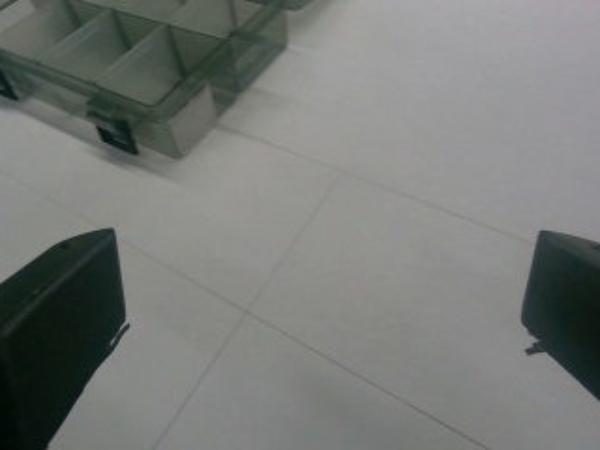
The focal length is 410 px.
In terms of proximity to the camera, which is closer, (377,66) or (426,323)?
(426,323)

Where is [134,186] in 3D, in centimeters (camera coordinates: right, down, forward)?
(-9.4, -2.2, 22.7)

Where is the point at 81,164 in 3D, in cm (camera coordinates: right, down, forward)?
(-13.2, -3.7, 23.9)

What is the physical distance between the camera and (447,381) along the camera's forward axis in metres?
0.162

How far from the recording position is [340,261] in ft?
0.636

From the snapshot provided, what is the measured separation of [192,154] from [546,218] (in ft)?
0.622

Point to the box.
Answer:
(119, 57)

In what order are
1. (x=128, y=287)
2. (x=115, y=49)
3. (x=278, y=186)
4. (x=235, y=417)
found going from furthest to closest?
(x=115, y=49)
(x=278, y=186)
(x=128, y=287)
(x=235, y=417)

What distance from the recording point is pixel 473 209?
206mm

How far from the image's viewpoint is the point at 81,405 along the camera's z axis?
0.163m

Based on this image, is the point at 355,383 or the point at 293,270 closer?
the point at 355,383

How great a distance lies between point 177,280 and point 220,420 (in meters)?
0.067

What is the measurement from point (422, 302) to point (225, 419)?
96mm

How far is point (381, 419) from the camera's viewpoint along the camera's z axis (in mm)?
156

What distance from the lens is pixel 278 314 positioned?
181 mm

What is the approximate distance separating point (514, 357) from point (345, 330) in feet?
0.222

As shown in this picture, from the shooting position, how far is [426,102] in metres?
0.250

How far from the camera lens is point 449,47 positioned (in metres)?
0.278
